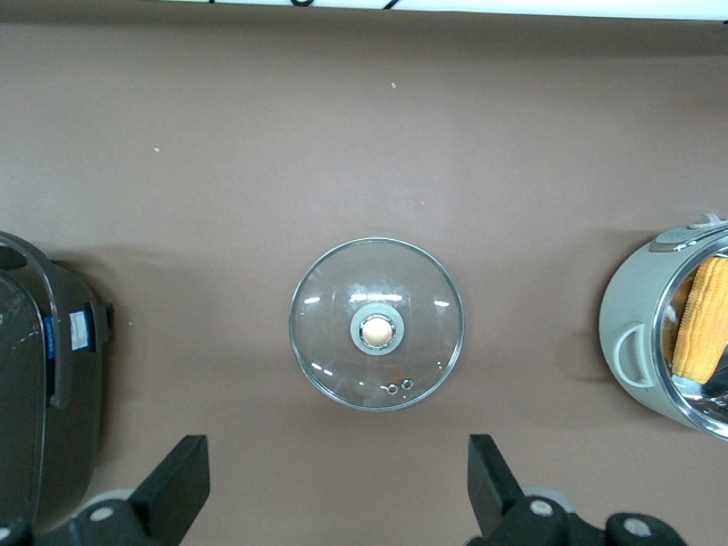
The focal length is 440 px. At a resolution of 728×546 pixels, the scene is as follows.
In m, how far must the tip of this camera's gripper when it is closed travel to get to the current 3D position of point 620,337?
0.436

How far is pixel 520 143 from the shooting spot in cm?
59.9

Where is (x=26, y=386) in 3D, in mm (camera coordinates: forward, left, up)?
(467, 364, -116)

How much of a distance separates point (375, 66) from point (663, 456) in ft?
2.196

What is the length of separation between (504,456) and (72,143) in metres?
0.743

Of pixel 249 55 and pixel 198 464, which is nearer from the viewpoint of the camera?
pixel 198 464

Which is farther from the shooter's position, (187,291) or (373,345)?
(187,291)

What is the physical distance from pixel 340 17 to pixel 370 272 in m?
0.351

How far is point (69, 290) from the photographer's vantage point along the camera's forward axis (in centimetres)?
51.8

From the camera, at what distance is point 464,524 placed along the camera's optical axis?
24.12 inches

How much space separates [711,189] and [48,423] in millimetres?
872

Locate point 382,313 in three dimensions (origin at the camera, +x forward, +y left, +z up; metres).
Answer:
(0.578, -0.020, -0.046)

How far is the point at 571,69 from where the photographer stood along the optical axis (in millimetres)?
596

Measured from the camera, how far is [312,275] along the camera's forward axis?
1.998ft

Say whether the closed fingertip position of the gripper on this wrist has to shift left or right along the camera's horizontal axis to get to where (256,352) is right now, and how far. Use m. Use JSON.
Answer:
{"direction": "left", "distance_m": 0.144}

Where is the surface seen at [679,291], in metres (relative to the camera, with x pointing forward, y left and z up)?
(0.520, -0.372, -0.016)

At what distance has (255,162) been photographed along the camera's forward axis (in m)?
0.606

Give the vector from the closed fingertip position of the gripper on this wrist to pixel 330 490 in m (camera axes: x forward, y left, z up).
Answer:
(0.451, 0.042, -0.236)

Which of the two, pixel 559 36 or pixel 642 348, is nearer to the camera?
pixel 642 348

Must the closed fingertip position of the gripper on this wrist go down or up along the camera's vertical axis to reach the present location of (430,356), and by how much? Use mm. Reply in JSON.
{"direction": "down", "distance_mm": 46}

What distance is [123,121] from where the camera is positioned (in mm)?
607

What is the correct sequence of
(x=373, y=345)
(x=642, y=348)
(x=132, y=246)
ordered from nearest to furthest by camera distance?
(x=642, y=348)
(x=373, y=345)
(x=132, y=246)

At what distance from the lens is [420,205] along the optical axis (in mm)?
604

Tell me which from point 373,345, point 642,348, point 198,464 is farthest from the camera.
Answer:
point 373,345

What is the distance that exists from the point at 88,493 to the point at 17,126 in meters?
0.525

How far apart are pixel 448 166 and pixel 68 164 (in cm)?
52.8

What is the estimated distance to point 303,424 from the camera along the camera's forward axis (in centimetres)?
61.4
